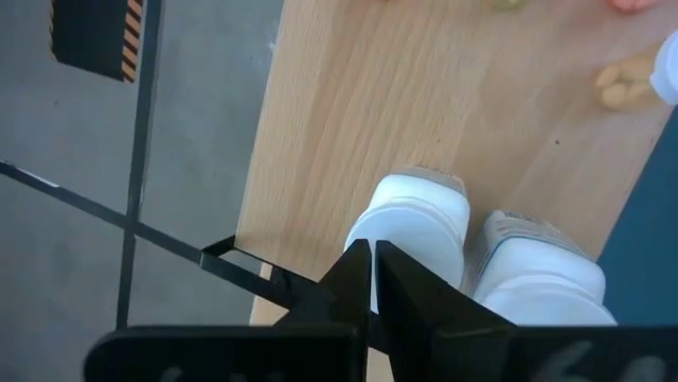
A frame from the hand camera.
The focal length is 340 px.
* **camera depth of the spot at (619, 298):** 169 mm
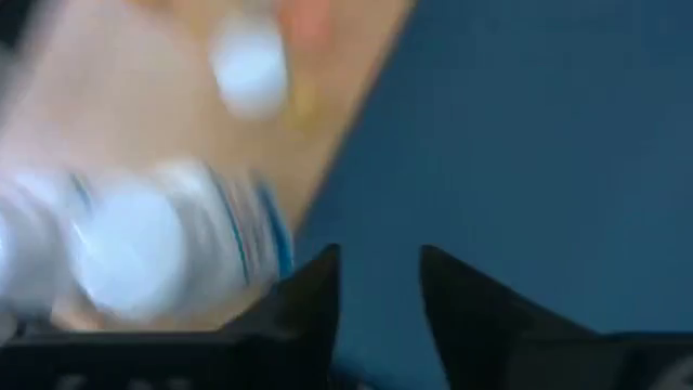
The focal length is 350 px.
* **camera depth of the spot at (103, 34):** 209 mm
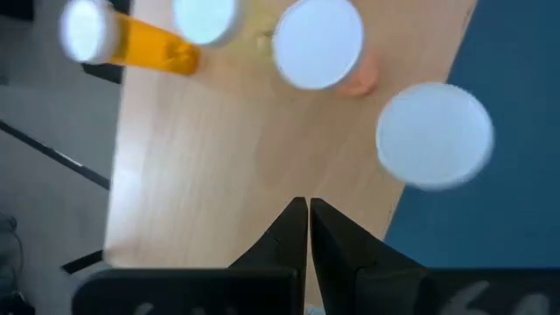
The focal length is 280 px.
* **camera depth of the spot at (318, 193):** 150 mm
